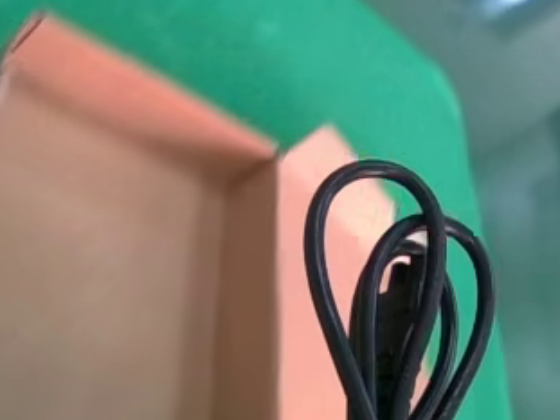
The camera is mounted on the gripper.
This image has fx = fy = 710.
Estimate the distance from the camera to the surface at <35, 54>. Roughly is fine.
about 41 cm
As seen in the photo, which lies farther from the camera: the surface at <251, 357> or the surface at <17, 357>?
the surface at <251, 357>
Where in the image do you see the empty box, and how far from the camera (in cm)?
<90, 298>, 40 cm
